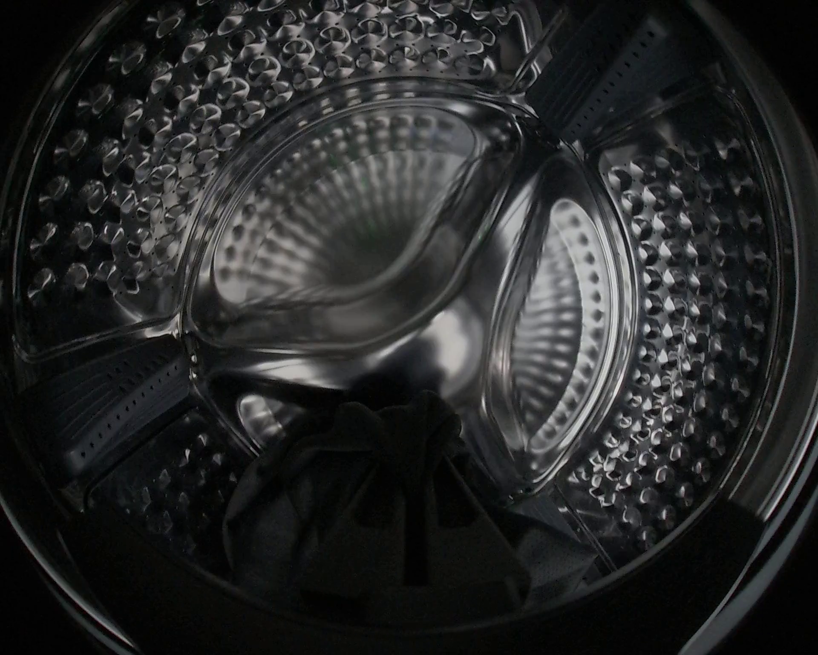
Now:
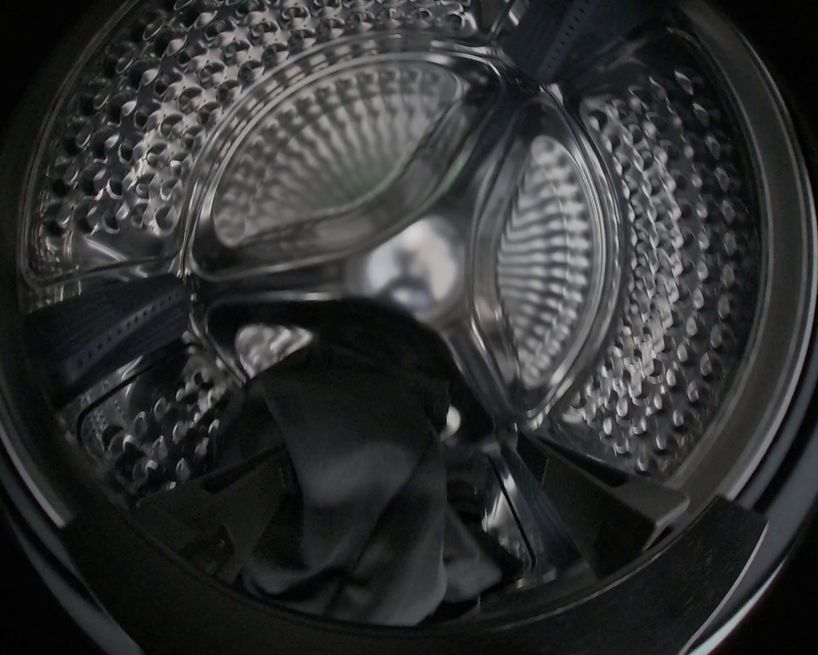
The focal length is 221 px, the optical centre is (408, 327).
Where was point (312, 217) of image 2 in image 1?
[318, 292]
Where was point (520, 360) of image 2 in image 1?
[527, 423]
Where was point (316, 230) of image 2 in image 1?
[323, 306]
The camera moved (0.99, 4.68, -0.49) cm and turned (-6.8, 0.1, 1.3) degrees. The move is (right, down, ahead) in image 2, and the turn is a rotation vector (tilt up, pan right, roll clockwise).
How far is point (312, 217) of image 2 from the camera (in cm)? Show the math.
Same point in image 1: (318, 292)
Lens distortion: too large to triangulate
Depth by eye ≈ 16.5 cm
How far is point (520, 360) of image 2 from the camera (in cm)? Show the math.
Same point in image 1: (527, 423)
Lens distortion: too large to triangulate
Depth by eye ≈ 24.6 cm
